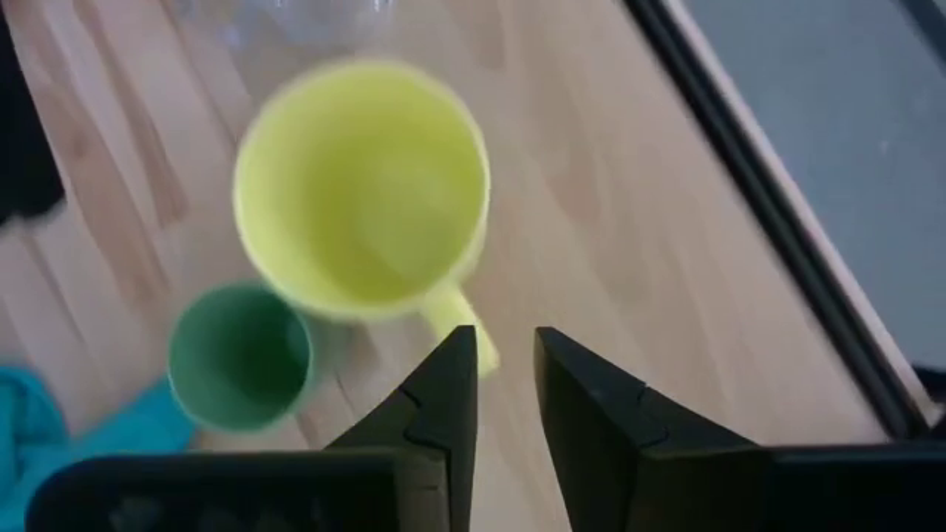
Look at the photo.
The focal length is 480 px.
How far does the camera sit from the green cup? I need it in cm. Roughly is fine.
34

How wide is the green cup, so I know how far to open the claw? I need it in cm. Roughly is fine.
9

